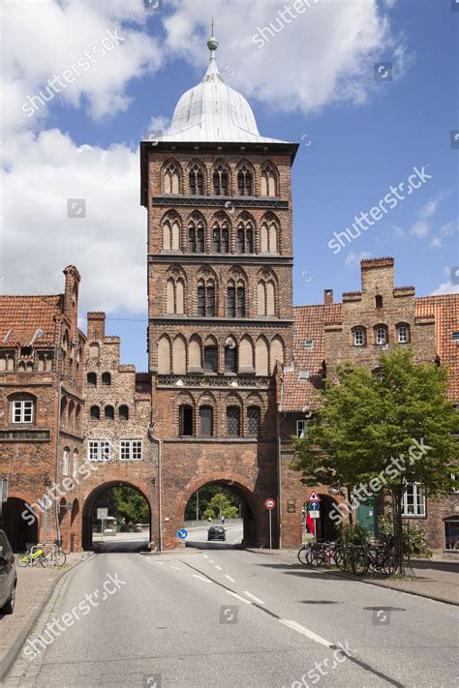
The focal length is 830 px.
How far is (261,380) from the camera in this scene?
46.8 metres

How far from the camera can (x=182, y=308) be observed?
47.3 meters

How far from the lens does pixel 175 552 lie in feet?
142

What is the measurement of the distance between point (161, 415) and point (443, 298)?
1738 cm

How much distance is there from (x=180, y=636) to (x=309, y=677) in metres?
3.81

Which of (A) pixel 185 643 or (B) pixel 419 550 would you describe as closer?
(A) pixel 185 643

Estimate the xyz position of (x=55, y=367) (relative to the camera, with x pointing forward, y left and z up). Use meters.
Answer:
(40.66, 8.55, -1.14)

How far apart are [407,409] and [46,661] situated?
16.1m

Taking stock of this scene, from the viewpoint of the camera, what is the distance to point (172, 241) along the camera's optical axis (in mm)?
48000

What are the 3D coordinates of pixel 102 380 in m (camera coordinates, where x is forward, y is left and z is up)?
(46.62, 7.19, -2.08)

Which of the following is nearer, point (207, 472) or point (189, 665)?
point (189, 665)

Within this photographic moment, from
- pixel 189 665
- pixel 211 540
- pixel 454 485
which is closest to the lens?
pixel 189 665

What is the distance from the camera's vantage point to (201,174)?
49.2 meters

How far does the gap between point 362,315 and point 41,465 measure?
18.2 meters

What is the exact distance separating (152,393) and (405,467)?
75.1 feet

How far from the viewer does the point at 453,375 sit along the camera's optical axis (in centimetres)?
4241

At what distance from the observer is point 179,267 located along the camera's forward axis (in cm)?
4766

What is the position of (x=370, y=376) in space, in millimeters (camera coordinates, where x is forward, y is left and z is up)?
(28203, -4810, -1124)

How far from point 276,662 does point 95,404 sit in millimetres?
36913

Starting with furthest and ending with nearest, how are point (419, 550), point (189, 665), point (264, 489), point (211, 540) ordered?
point (211, 540)
point (264, 489)
point (419, 550)
point (189, 665)

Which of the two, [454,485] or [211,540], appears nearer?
[454,485]

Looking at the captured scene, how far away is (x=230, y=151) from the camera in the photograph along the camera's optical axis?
162ft

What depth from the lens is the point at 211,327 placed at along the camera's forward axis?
155 ft
